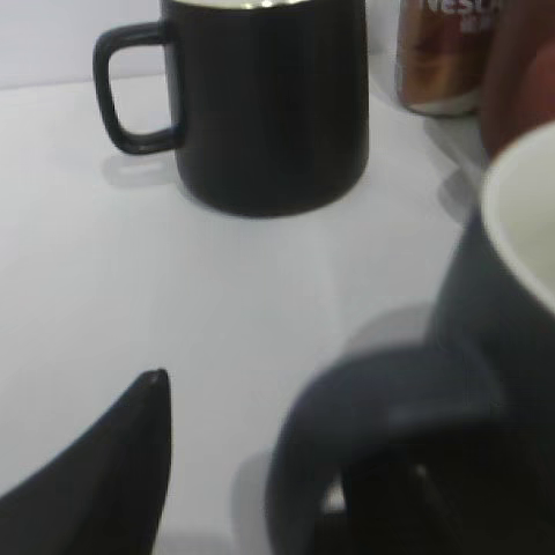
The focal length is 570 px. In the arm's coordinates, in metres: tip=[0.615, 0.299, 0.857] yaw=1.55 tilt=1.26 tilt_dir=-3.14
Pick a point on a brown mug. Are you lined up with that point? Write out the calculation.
Brown mug: at (547, 74)
Going straight down, the gripper lands at: (261, 508)
Gap right in the picture ≈ 0.098 m
Gap up in the picture ≈ 0.111 m
Picture right, in the arm's axes = (cos(yaw), sin(yaw)) = (cos(1.55), sin(1.55)) = (0.021, 1.000)
Picture up, in the arm's axes = (-sin(yaw), cos(yaw)) = (-1.000, 0.021)
Move = gap right · picture right + gap up · picture up = 0.098 · (0.021, 1.000) + 0.111 · (-1.000, 0.021) = (-0.109, 0.100) m
Goal = tip + move = (0.615, 0.299) + (-0.109, 0.100) = (0.506, 0.399) m
Distance to move = √((-0.109)² + 0.100²) = 0.148 m
Lined up (within 0.02 m)? 0.148 ≥ 0.02, so no
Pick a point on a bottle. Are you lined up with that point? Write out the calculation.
Bottle: at (444, 39)
Going straight down, the gripper lands at: (261, 508)
Gap right in the picture ≈ 0.096 m
Gap up in the picture ≈ 0.212 m
Picture right, in the arm's axes = (cos(yaw), sin(yaw)) = (cos(1.55), sin(1.55)) = (0.021, 1.000)
Picture up, in the arm's axes = (-sin(yaw), cos(yaw)) = (-1.000, 0.021)
Move = gap right · picture right + gap up · picture up = 0.096 · (0.021, 1.000) + 0.212 · (-1.000, 0.021) = (-0.210, 0.100) m
Goal = tip + move = (0.615, 0.299) + (-0.210, 0.100) = (0.405, 0.399) m
Distance to move = √((-0.210)² + 0.100²) = 0.233 m
Lined up (within 0.02 m)? 0.233 ≥ 0.02, so no
